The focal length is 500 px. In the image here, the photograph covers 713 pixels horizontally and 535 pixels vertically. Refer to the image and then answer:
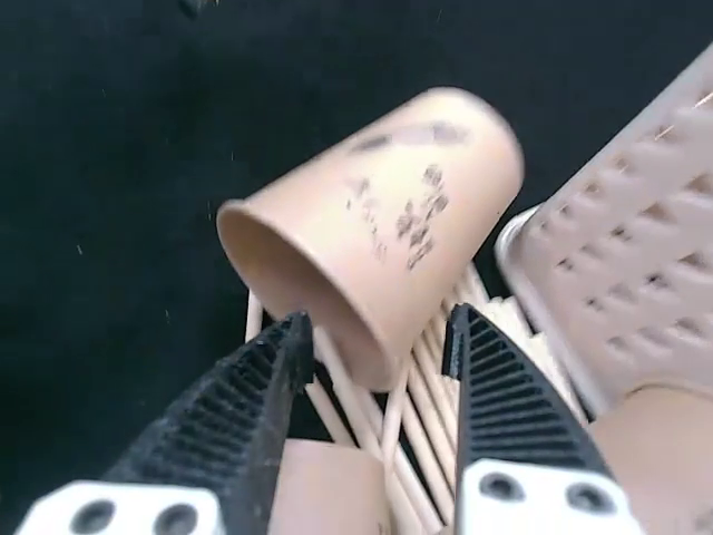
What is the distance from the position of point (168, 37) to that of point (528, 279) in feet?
0.617

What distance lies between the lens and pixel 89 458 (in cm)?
17.2

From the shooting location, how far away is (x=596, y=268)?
17.0cm

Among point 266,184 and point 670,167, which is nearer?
point 670,167

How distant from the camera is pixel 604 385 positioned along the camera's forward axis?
19.2 centimetres

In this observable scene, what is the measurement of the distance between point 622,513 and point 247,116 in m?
0.195

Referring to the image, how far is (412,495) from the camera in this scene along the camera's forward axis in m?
0.177

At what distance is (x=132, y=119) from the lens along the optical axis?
21.4cm

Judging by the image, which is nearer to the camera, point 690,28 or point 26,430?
point 26,430

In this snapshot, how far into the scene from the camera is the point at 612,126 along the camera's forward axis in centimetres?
23.7

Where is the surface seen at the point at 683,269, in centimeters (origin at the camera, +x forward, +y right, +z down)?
(14.2, 9.3, 0.2)

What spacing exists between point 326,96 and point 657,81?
0.536 ft

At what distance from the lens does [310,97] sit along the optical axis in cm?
22.6

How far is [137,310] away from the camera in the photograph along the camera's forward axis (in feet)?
0.619

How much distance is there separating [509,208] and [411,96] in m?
0.068

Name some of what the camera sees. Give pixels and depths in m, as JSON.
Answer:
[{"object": "tipped cup", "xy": [379, 250], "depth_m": 0.132}]

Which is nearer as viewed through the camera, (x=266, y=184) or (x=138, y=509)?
(x=138, y=509)

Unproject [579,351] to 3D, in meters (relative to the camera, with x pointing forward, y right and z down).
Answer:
(0.195, 0.088, 0.035)
